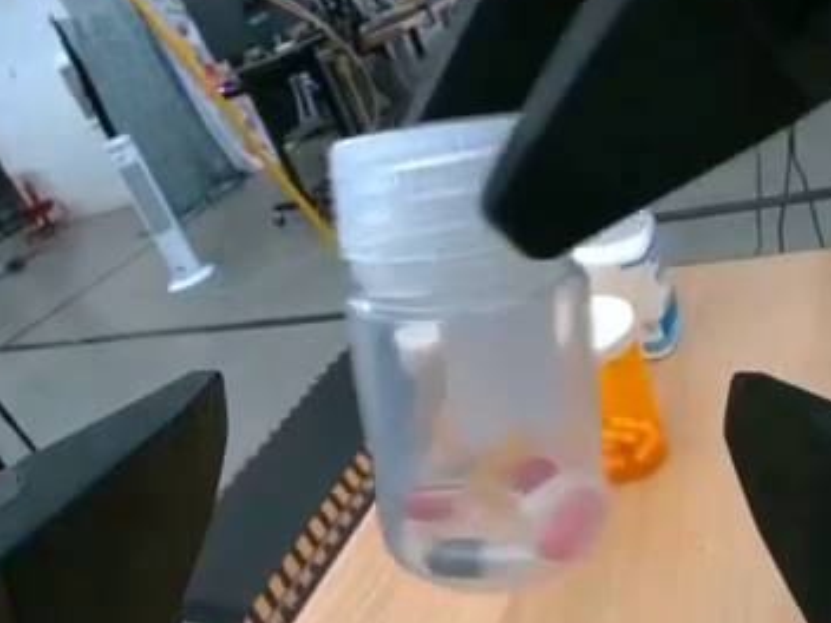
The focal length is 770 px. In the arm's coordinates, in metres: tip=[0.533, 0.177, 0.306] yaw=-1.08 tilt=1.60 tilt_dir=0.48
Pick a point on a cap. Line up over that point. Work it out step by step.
Cap: pixel (414, 199)
Going straight down, the gripper lands at: (471, 416)
Error right in the image: about 0.004 m
Error up in the image: about -0.005 m (measured parallel to the ground, though from here the point appears above the landing spot)
Image right, in the arm's axes = (cos(yaw), sin(yaw)) = (cos(-1.08), sin(-1.08)) = (0.471, -0.882)
Image up, in the arm's axes = (-sin(yaw), cos(yaw)) = (0.882, 0.471)
Move = error right * image right + error up * image up = 0.004 * (0.471, -0.882) + (-0.005) * (0.882, 0.471) = (-0.003, -0.006) m
Target = tip + move = (0.533, 0.177) + (-0.003, -0.006) = (0.530, 0.171) m
Distance to move = sqrt((-0.003)^2 + (-0.006)^2) = 0.007 m
Lined up before moving (within 0.02 m)? 0.007 < 0.02, so yes
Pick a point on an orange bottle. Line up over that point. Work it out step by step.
Orange bottle: pixel (631, 418)
Going straight down, the gripper lands at: (471, 416)
Error right in the image: about 0.039 m
Error up in the image: about 0.174 m
Image right, in the arm's axes = (cos(yaw), sin(yaw)) = (cos(-1.08), sin(-1.08)) = (0.471, -0.882)
Image up, in the arm's axes = (-sin(yaw), cos(yaw)) = (0.882, 0.471)
Move = error right * image right + error up * image up = 0.039 * (0.471, -0.882) + 0.174 * (0.882, 0.471) = (0.172, 0.048) m
Target = tip + move = (0.533, 0.177) + (0.172, 0.048) = (0.705, 0.225) m
Distance to move = sqrt(0.172^2 + 0.048^2) = 0.179 m
Lined up before moving (within 0.02 m)? 0.179 >= 0.02, so no
